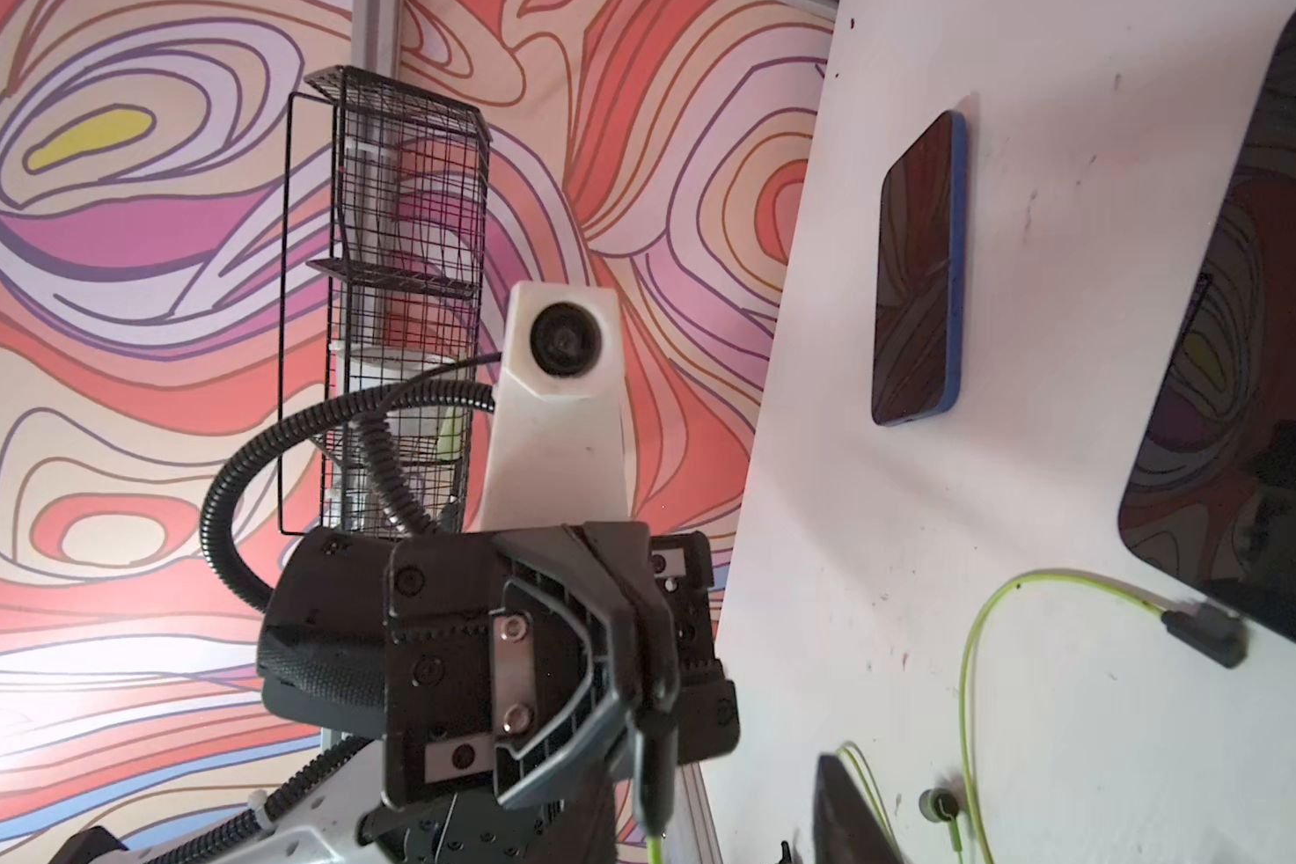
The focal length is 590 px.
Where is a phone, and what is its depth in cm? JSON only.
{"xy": [924, 187], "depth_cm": 32.5}
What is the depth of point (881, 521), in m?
0.343
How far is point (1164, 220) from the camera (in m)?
0.196
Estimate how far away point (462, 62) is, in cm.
51.6
